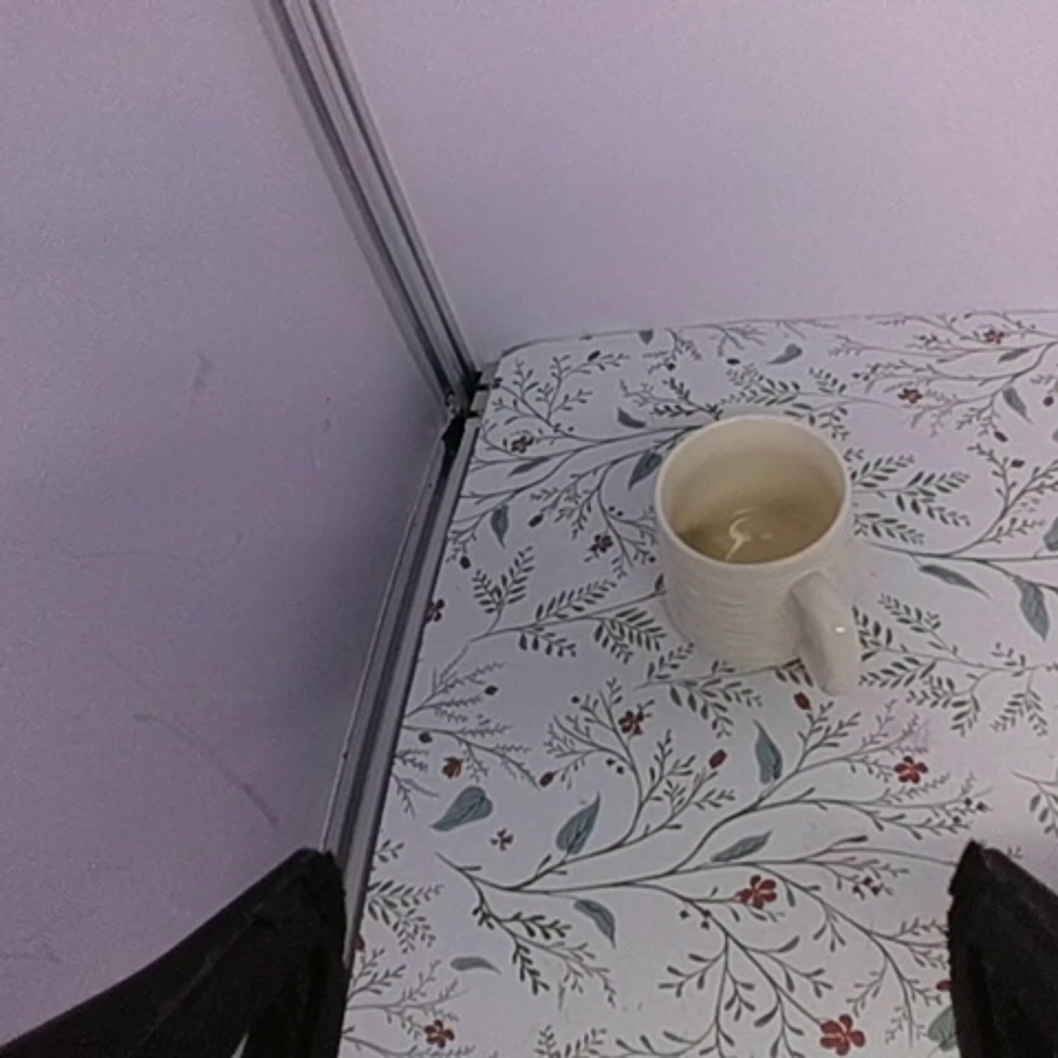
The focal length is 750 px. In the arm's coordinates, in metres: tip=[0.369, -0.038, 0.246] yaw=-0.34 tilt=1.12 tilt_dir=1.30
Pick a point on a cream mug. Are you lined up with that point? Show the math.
Cream mug: at (757, 541)
Spot straight below the gripper: (732, 982)
Gap right in the picture ≈ 0.026 m
Gap up in the picture ≈ 0.219 m
Picture right, in the arm's axes = (cos(yaw), sin(yaw)) = (cos(-0.34), sin(-0.34)) = (0.943, -0.333)
Picture up, in the arm's axes = (-sin(yaw), cos(yaw)) = (0.333, 0.943)
Move = gap right × picture right + gap up × picture up = 0.026 × (0.943, -0.333) + 0.219 × (0.333, 0.943) = (0.097, 0.198) m
Target = tip + move = (0.369, -0.038) + (0.097, 0.198) = (0.466, 0.160) m
Length of the move = √(0.097² + 0.198²) = 0.220 m
Lined up (within 0.02 m)? 0.220 ≥ 0.02, so no
